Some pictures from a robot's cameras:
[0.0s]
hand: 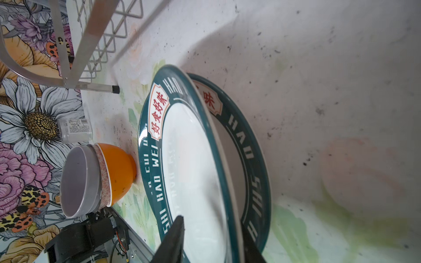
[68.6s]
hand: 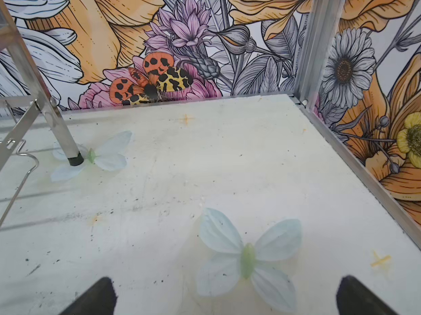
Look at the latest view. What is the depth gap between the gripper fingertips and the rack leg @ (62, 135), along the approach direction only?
Roughly 7.6 inches
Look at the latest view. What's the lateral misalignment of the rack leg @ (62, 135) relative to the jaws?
7.5 inches left
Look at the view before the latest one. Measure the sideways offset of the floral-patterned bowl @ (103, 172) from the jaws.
6.6 inches left
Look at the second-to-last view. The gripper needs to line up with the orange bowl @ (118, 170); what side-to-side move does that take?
6.1 inches left
